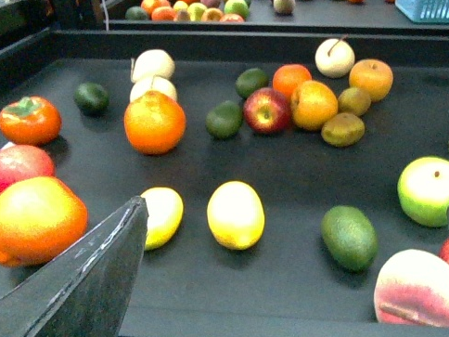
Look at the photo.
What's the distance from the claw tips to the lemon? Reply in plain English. The gap is 338 mm.
